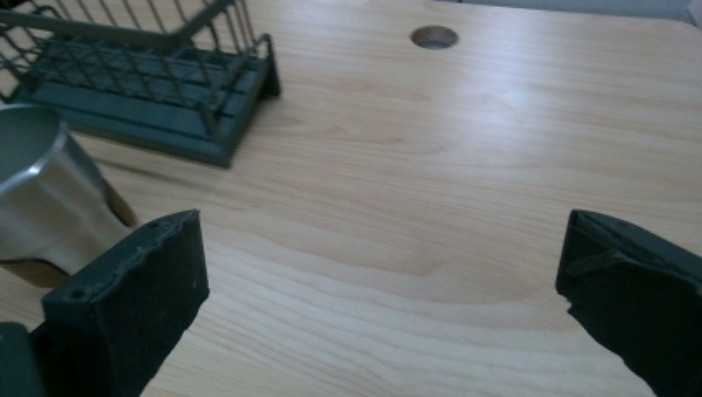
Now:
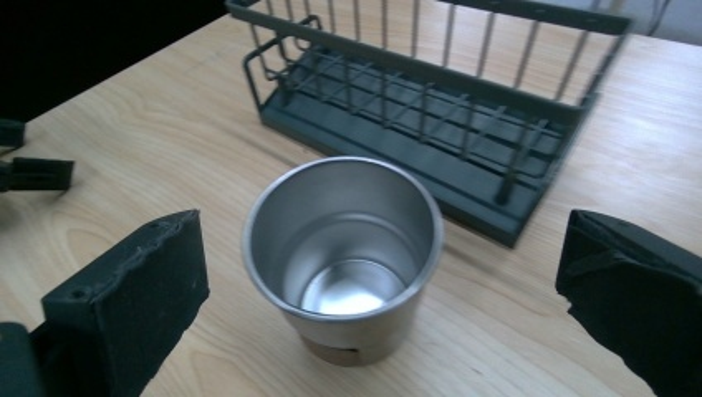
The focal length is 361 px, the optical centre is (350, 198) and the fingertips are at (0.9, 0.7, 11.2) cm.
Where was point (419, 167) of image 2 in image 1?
[156, 123]
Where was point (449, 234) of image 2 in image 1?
[178, 169]
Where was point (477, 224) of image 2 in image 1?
[194, 155]
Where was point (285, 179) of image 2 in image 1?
out of view
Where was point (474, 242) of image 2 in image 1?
[197, 170]
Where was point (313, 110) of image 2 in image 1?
[59, 93]
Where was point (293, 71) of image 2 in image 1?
[38, 62]
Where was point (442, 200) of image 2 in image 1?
[168, 144]
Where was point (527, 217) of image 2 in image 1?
[236, 141]
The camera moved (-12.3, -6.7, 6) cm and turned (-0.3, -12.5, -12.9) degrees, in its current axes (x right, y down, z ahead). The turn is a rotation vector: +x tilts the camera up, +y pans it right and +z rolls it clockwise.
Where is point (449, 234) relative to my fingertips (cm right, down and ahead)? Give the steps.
Same point in image 1: (178, 169)
Lens distortion: small
Corrected for the turn = (178, 169) rotated by (0.3, 12.5, 12.9) degrees = (276, 143)
Shift in x = 276 - 449 = -173 px
Pixels from centre = 276 - 350 = -74 px
Depth = (focal length × move right - pixels from centre × move ahead) / shift = (361 × (-12.3) - (-74) × 6) / (-173) = (-4440.3 - (-444)) / (-173) = -3996.3 / (-173) = 23.1 cm
Right of the camera = (x - centre x) × depth / focal length = (449 - 350) × 23.1 / 361 = 6.3 cm
Down from the camera = (y - centre y) × depth / focal length = (234 - 198) × 23.1 / 361 = 2.3 cm
Offset = (right, down, depth) - fingertips = (6.3, 2.3, 23.1) - (0.9, 0.7, 11.2) = (5.4, 1.6, 11.9) cm
Between the fingers? no
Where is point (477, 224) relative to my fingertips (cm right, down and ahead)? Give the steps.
Same point in image 1: (194, 155)
Lens distortion: small
Corrected for the turn = (194, 155) rotated by (0.3, 12.5, 12.9) degrees = (293, 133)
Shift in x = 293 - 477 = -184 px
Pixels from centre = 293 - 350 = -57 px
Depth = (focal length × move right - pixels from centre × move ahead) / shift = (361 × (-12.3) - (-57) × 6) / (-184) = (-4440.3 - (-342)) / (-184) = -4098.3 / (-184) = 22.3 cm
Right of the camera = (x - centre x) × depth / focal length = (477 - 350) × 22.3 / 361 = 7.8 cm
Down from the camera = (y - centre y) × depth / focal length = (224 - 198) × 22.3 / 361 = 1.6 cm
Offset = (right, down, depth) - fingertips = (7.8, 1.6, 22.3) - (0.9, 0.7, 11.2) = (6.9, 0.9, 11.1) cm
Between the fingers? no
